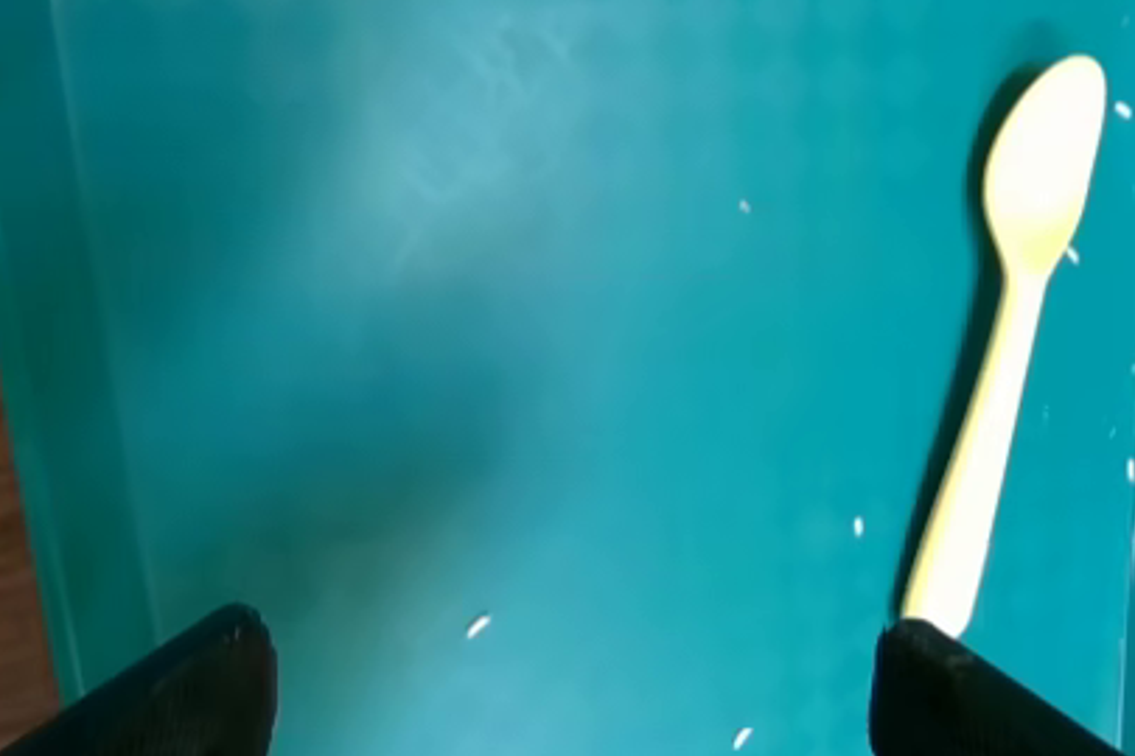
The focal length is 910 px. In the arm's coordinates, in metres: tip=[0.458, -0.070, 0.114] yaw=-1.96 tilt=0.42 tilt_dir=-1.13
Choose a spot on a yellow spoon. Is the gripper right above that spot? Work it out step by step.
Yellow spoon: pixel (1043, 149)
Where the gripper would land: (424, 406)
Offset right in the image ≈ 0.155 m
Offset up in the image ≈ 0.060 m
Image right, in the arm's axes = (cos(yaw), sin(yaw)) = (cos(-1.96), sin(-1.96)) = (-0.379, -0.925)
Image up, in the arm's axes = (-sin(yaw), cos(yaw)) = (0.925, -0.379)
Move = offset right * image right + offset up * image up = 0.155 * (-0.379, -0.925) + 0.060 * (0.925, -0.379) = (-0.003, -0.166) m
New position = tip + move = (0.458, -0.070) + (-0.003, -0.166) = (0.455, -0.236) m
Length of the move = sqrt((-0.003)^2 + (-0.166)^2) = 0.166 m
Lined up (within 0.02 m)? 0.166 >= 0.02, so no
